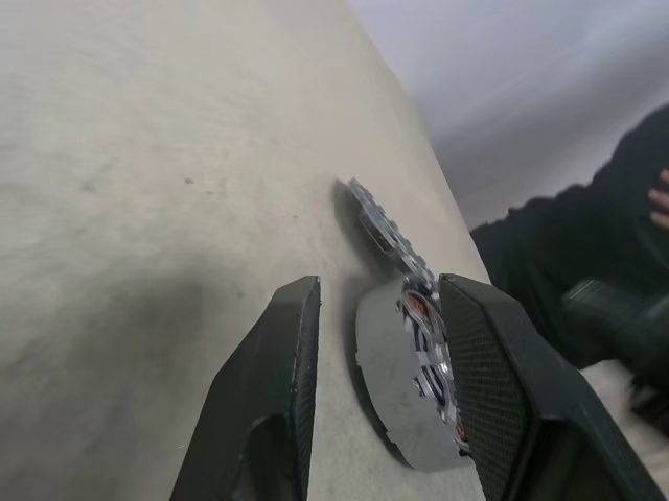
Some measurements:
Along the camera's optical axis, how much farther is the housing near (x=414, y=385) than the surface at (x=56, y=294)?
7.5 centimeters

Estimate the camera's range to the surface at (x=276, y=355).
7.0 centimeters

